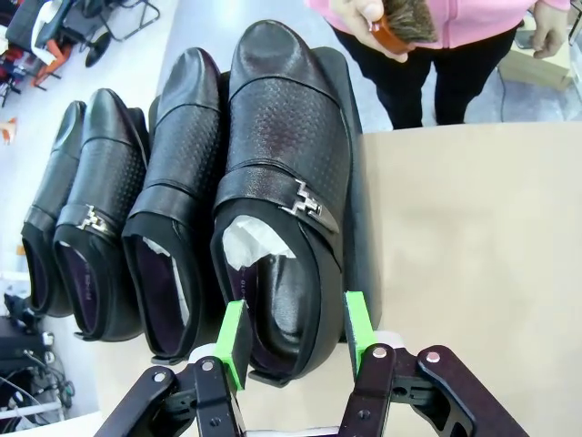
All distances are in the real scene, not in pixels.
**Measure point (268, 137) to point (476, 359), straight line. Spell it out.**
Eleven inches

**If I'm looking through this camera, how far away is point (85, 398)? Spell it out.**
Seventy-one inches

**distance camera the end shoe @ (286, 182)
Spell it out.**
Eight inches

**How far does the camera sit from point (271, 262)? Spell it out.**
Nine inches

